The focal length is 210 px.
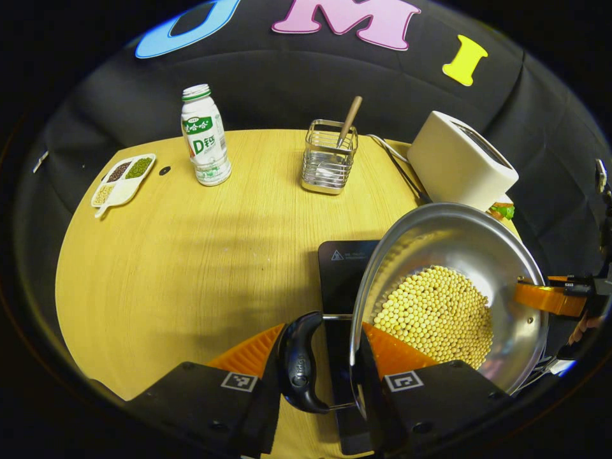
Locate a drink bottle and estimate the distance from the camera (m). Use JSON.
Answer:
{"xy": [205, 137], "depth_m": 0.245}

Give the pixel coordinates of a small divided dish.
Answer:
[122,178]

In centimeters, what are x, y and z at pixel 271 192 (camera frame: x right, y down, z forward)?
(-5.7, -7.0, 33.1)

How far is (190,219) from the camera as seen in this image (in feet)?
0.941

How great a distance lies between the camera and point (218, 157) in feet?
0.962

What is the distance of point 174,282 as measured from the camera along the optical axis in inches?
8.83

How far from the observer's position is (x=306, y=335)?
0.109 meters

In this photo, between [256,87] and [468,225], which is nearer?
[468,225]

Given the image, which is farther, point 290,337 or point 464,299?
point 464,299

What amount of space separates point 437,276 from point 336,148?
23.1 centimetres

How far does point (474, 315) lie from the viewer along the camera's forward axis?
16.9cm

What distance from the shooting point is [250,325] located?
0.205 m

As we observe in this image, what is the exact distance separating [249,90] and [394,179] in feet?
1.426

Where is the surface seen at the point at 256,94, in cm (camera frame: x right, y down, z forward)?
(-13.3, -39.3, 40.2)

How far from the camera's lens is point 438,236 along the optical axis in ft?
0.629

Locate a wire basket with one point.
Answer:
(328,159)

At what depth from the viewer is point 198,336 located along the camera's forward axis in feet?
0.616

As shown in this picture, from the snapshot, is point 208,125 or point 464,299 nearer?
point 464,299

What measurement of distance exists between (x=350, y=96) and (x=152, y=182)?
526 mm

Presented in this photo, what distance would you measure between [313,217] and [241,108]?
1.349 feet
